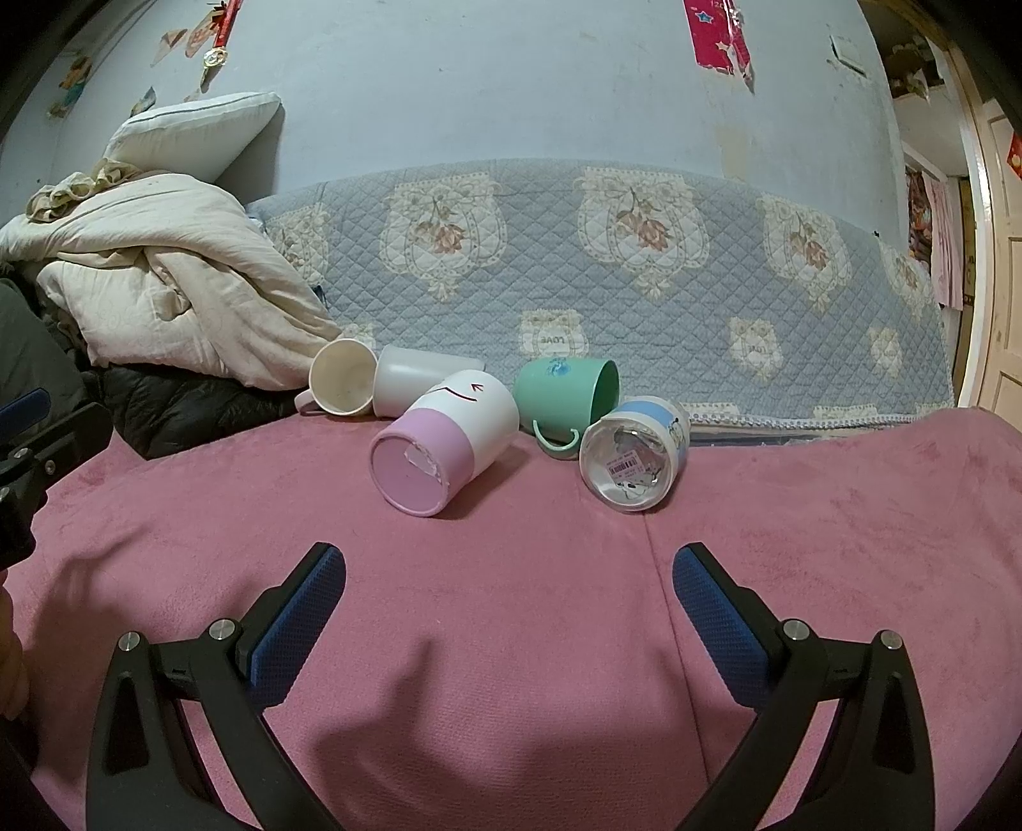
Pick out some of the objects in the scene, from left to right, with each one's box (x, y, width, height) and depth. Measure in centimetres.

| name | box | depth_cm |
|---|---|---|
| blue quilted floral cover | [248, 160, 704, 269] | 47.4 |
| white cup | [294, 338, 83, 78] | 40.1 |
| pink and white cup | [370, 369, 149, 147] | 25.1 |
| white cup | [372, 345, 113, 73] | 38.8 |
| green mug | [513, 357, 107, 102] | 36.9 |
| blue and white cup | [579, 396, 111, 116] | 30.5 |

